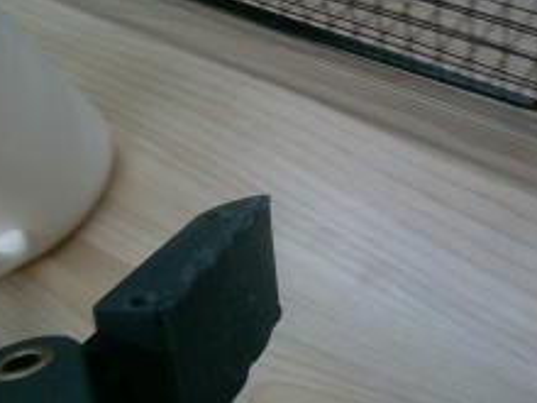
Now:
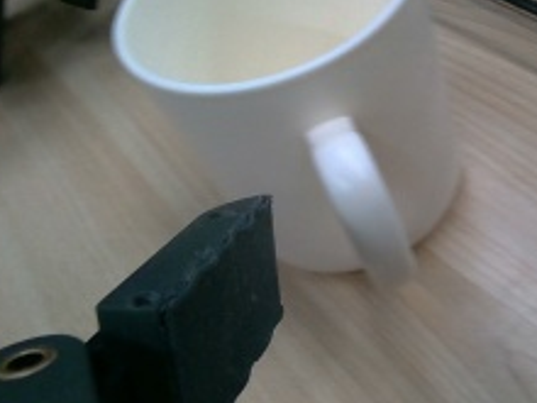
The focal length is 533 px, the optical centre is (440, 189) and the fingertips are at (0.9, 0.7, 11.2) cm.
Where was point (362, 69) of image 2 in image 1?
out of view
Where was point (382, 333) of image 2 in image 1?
[27, 327]
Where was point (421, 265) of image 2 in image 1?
[73, 254]
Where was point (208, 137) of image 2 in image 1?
out of view
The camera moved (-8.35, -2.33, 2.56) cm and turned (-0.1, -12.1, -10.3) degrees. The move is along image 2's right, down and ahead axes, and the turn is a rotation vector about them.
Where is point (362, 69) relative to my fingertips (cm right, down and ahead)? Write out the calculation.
In image 1: out of view, so can't triangulate
Depth ≈ 12.8 cm
Right of the camera = (x - centre x) · depth / focal length = (362 - 440) · 12.8 / 533 = -1.9 cm
Down from the camera = (y - centre y) · depth / focal length = (69 - 189) · 12.8 / 533 = -2.9 cm
From the fingertips = (right, down, depth) - fingertips = (-1.9, -2.9, 12.8) - (0.9, 0.7, 11.2) = (-2.8, -3.6, 1.6) cm
Between the fingers? no
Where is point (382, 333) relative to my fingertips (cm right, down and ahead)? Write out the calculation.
In image 1: (27, 327)
Lens distortion: small
With the camera's turn undone = (27, 327) rotated by (0.1, 12.1, 10.3) degrees = (169, 252)
Shift in x = 169 - 382 = -213 px
Pixels from centre = 169 - 440 = -271 px
Depth = (focal length · move right - pixels from centre · move ahead) / shift = (533 · (-8.35) - (-271) · 2.56) / (-213) = (-4450.55 - (-693.76)) / (-213) = -3756.79 / (-213) = 17.6 cm
Right of the camera = (x - centre x) · depth / focal length = (382 - 440) · 17.6 / 533 = -1.9 cm
Down from the camera = (y - centre y) · depth / focal length = (333 - 189) · 17.6 / 533 = 4.8 cm
From the fingertips = (right, down, depth) - fingertips = (-1.9, 4.8, 17.6) - (0.9, 0.7, 11.2) = (-2.8, 4.1, 6.4) cm
Between the fingers? no
